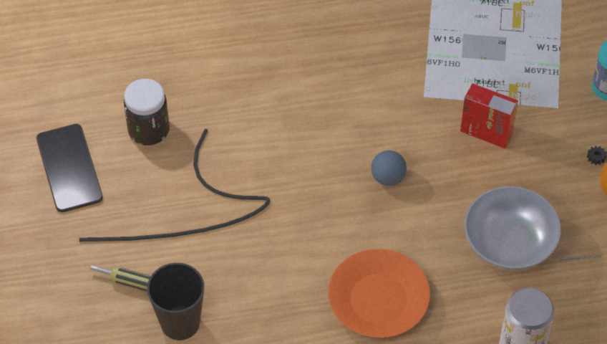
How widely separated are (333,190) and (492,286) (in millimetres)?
285

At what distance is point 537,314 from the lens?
7.889 ft

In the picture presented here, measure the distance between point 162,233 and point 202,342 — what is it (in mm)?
191

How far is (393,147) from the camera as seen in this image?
2705 mm

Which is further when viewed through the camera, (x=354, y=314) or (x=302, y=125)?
(x=302, y=125)

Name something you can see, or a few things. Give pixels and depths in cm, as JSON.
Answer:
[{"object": "gear", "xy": [595, 158], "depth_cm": 268.0}, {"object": "cup", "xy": [177, 299], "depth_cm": 253.4}]

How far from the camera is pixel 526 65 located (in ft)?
9.155

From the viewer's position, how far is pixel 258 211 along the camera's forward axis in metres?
2.636

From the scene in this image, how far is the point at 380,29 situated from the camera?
283.2 cm

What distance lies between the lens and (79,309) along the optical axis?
8.367ft

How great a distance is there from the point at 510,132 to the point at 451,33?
0.739 feet

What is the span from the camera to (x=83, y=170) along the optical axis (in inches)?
105.26

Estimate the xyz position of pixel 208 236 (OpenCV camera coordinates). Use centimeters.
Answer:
(-14.1, 9.6, 261.8)

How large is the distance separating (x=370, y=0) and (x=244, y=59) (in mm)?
236

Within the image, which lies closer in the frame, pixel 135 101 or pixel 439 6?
pixel 135 101

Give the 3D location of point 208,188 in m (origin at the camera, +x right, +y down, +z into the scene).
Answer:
(-0.143, 0.024, 2.660)

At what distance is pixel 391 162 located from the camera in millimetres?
2626

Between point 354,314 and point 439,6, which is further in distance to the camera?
point 439,6
